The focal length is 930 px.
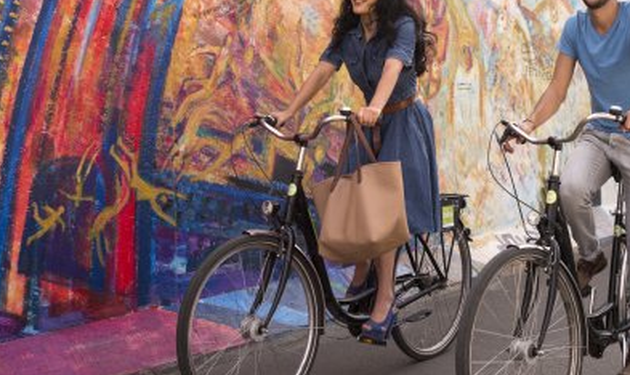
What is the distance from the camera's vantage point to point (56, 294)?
4.41 metres

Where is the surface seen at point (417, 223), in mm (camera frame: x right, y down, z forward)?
(482, 169, 4346)

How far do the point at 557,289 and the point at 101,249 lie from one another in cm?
229

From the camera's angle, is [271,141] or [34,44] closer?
[34,44]

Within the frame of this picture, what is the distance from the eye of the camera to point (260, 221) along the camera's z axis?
213 inches

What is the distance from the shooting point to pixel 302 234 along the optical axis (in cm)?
401

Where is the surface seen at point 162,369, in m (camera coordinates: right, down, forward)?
(-0.73, 0.87, 4.50)

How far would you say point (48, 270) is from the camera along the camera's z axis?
4.37 metres

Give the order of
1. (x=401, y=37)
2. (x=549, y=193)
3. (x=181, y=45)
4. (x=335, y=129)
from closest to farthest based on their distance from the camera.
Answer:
1. (x=549, y=193)
2. (x=401, y=37)
3. (x=181, y=45)
4. (x=335, y=129)

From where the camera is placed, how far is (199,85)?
5033 mm

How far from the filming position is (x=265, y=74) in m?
5.44

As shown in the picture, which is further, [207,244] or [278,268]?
[207,244]

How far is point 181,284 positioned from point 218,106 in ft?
3.26

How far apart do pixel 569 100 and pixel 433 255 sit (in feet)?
15.6

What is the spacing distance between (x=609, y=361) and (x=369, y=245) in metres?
1.53

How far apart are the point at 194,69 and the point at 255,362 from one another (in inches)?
71.8

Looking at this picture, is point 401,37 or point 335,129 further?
point 335,129

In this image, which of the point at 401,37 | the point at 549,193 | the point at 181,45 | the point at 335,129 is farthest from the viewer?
the point at 335,129

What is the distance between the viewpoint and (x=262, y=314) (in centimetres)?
377

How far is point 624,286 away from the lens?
12.8 feet

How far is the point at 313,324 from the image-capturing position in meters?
3.99

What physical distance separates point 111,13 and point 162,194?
0.96 meters

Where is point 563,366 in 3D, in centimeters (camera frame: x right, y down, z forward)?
(94, 67, 349)
